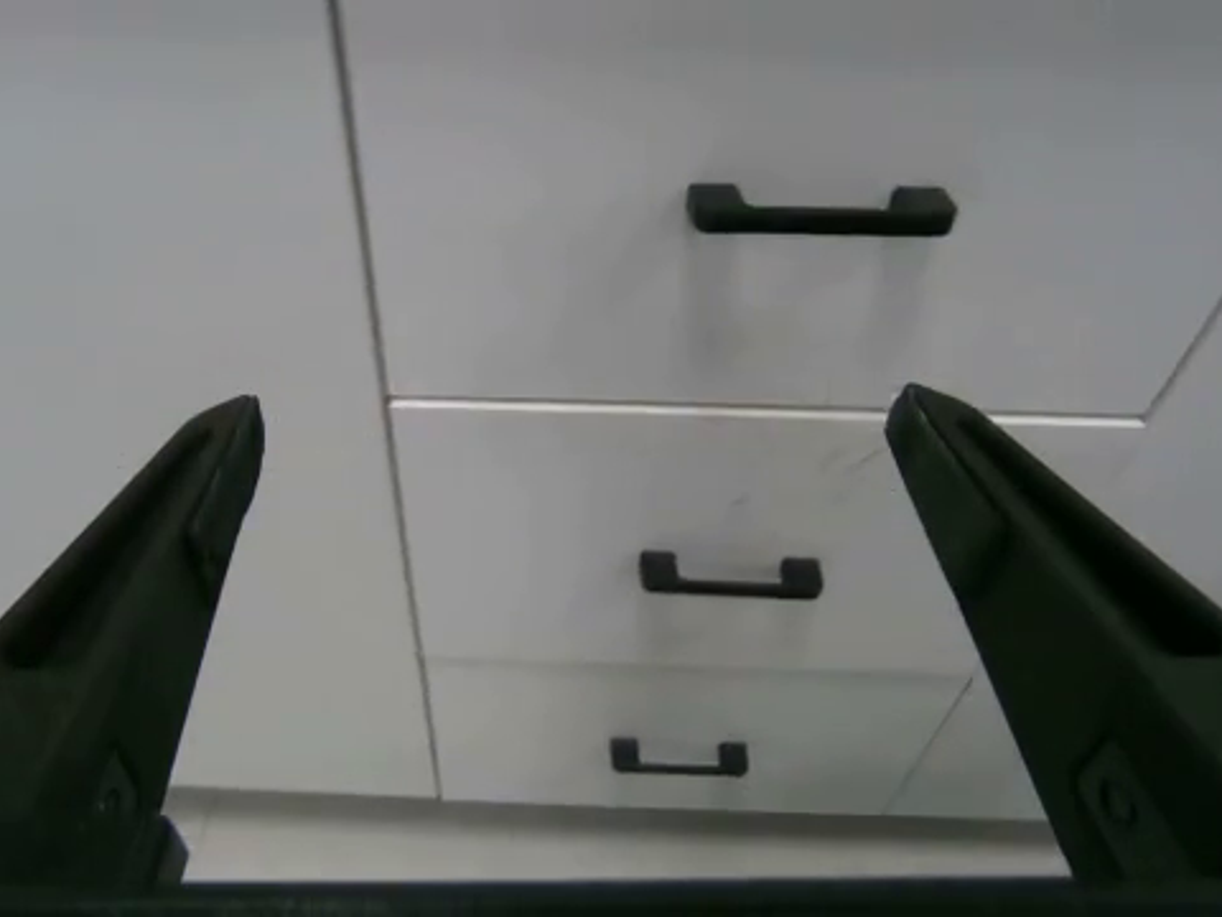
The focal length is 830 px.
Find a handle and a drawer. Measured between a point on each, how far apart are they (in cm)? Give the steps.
Handle: at (917, 215), depth ~ 31.8 cm
Drawer: at (1116, 126), depth ~ 31.1 cm
Difference in the image plane ~ 8.0 cm
Depth difference = 31.8 - 31.1 = 0.7 cm
Distance = sqrt(difference in the image plane**2 + depth difference**2) = sqrt(8.0**2 + 0.7**2) = 8.0 cm
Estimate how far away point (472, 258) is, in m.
0.351
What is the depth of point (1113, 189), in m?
0.327
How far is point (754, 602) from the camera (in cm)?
48.7
